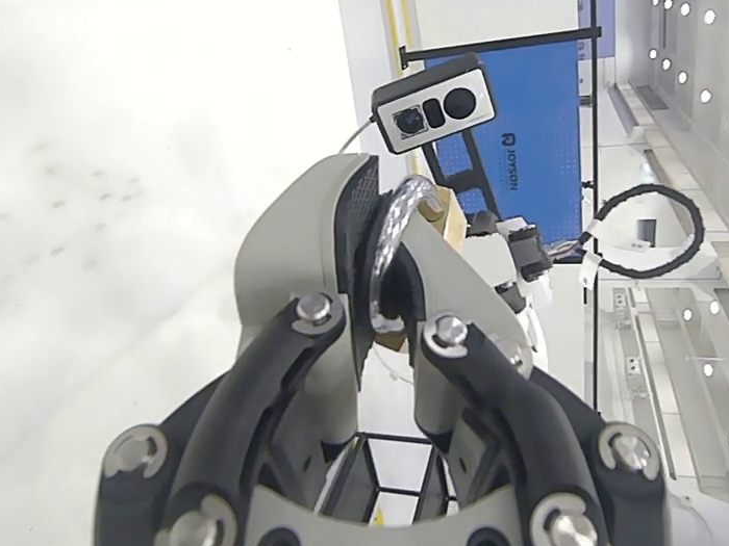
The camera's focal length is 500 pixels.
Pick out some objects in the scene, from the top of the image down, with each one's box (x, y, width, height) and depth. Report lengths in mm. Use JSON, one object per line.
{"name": "blue barrier panel", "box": [437, 41, 144, 201], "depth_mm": 3152}
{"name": "black and silver camera", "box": [372, 53, 124, 101], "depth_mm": 272}

